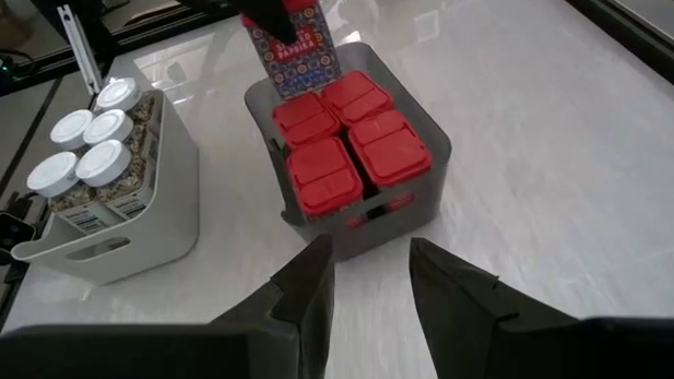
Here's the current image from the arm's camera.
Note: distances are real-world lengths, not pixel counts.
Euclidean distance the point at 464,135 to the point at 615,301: 19.5 cm
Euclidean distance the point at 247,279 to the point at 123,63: 55.9 cm
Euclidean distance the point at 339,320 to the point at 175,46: 60.4 cm
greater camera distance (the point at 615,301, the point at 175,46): the point at 175,46
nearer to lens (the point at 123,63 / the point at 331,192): the point at 331,192
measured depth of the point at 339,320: 29.3 cm
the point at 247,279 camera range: 33.6 cm
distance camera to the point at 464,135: 37.3 cm
